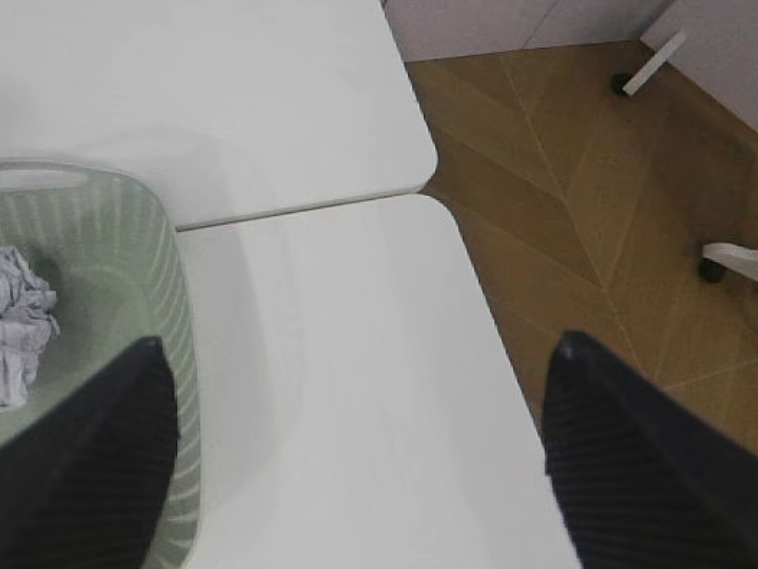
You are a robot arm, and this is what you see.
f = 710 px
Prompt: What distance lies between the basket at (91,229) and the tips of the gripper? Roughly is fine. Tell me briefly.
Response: The gap between the jaw tips and the basket at (91,229) is about 33 cm.

